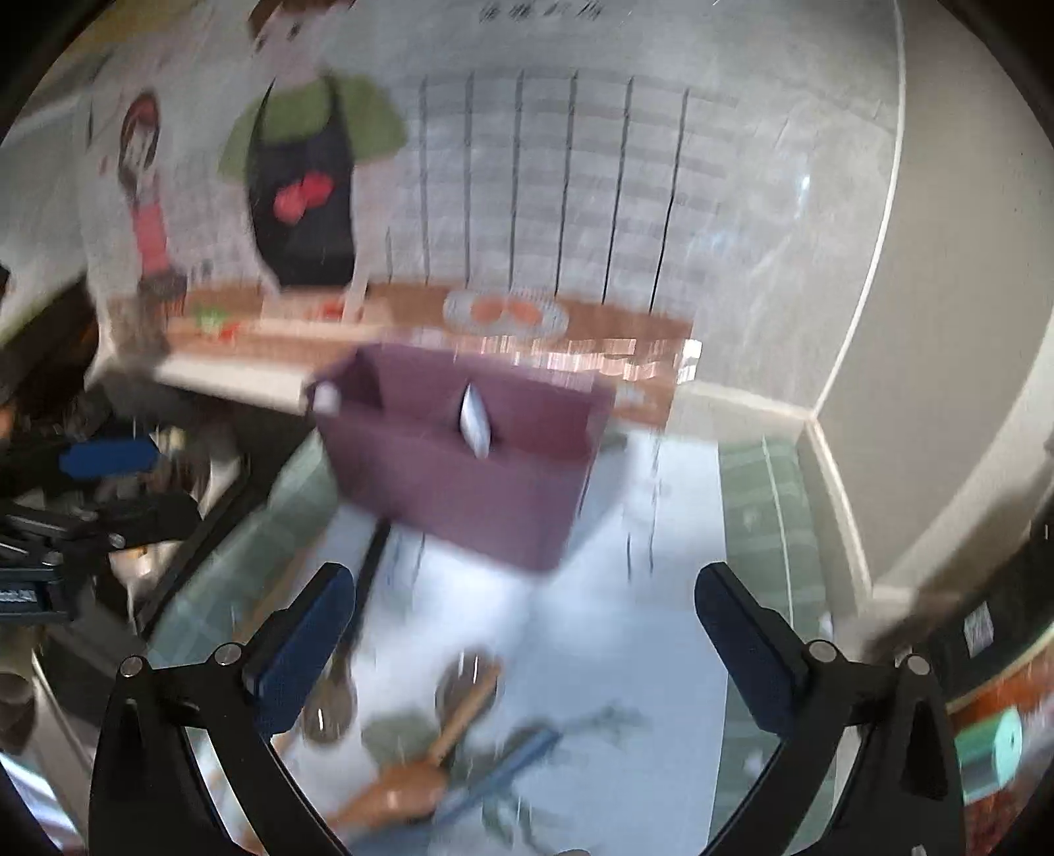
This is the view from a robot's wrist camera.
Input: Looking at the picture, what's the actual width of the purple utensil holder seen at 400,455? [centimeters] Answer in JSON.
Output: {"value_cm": 12}
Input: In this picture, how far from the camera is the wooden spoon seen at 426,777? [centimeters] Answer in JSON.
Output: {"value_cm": 15}
